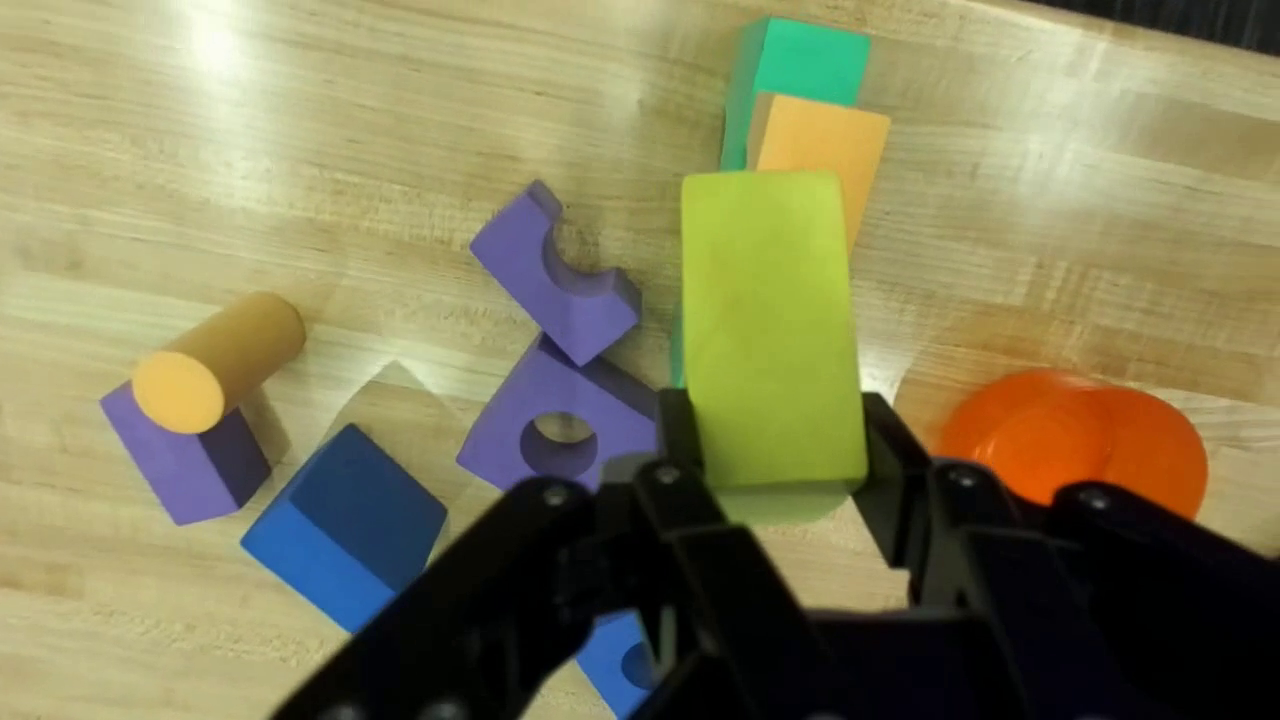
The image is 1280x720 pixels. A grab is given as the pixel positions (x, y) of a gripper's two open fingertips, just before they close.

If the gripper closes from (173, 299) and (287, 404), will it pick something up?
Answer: Yes

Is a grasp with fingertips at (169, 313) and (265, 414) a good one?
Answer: Yes

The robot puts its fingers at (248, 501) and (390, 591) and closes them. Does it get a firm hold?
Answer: Yes

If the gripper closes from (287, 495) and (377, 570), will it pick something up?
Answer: No

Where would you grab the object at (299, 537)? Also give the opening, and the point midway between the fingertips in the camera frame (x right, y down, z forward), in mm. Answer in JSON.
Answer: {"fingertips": [[271, 477], [393, 585]], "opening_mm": 82, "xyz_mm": [-154, 87, 368]}

